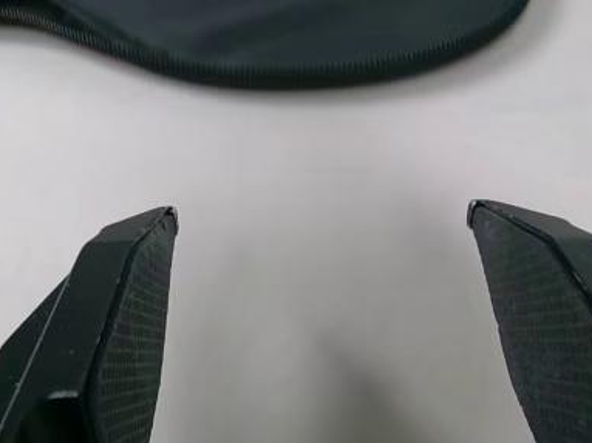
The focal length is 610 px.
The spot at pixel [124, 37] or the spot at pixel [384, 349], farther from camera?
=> The spot at pixel [124, 37]
